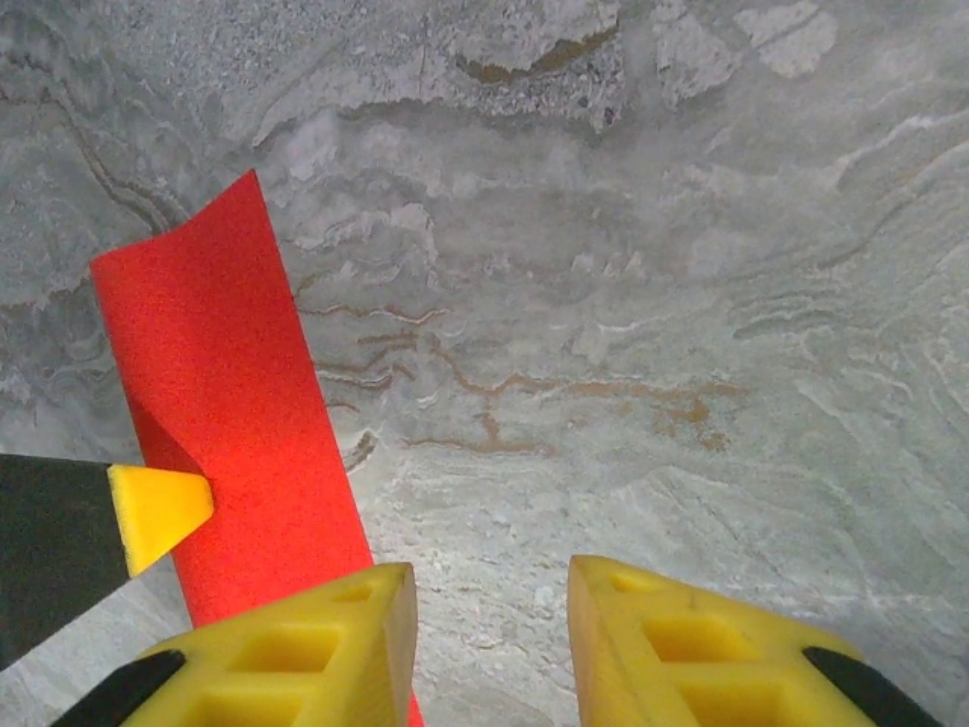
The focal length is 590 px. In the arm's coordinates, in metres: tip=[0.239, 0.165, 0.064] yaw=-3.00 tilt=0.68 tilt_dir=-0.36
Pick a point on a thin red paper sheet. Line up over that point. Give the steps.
Thin red paper sheet: at (206, 336)
Spot straight below the gripper: (620, 494)
Offset right in the picture ≈ -0.155 m
Offset up in the picture ≈ 0.030 m
Picture right, in the arm's axes = (cos(yaw), sin(yaw)) = (cos(-3.00), sin(-3.00)) = (-0.990, -0.141)
Picture up, in the arm's axes = (-sin(yaw), cos(yaw)) = (0.141, -0.990)
Move = offset right * picture right + offset up * picture up = -0.155 * (-0.990, -0.141) + 0.030 * (0.141, -0.990) = (0.158, -0.008) m
Target = tip + move = (0.239, 0.165) + (0.158, -0.008) = (0.397, 0.157) m
Length of the move = sqrt(0.158^2 + (-0.008)^2) = 0.158 m
Lined up to begin with (within 0.02 m)? 0.158 >= 0.02, so no
